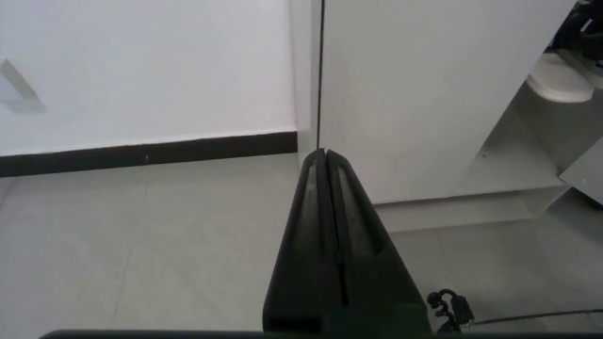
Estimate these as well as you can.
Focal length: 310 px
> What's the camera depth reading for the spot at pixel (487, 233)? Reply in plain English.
The depth of the spot at pixel (487, 233) is 631mm.
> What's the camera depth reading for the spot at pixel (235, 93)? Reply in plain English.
The depth of the spot at pixel (235, 93) is 607mm.
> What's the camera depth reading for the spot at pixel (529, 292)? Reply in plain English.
The depth of the spot at pixel (529, 292) is 558mm.
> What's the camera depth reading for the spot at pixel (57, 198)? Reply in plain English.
The depth of the spot at pixel (57, 198) is 671mm.
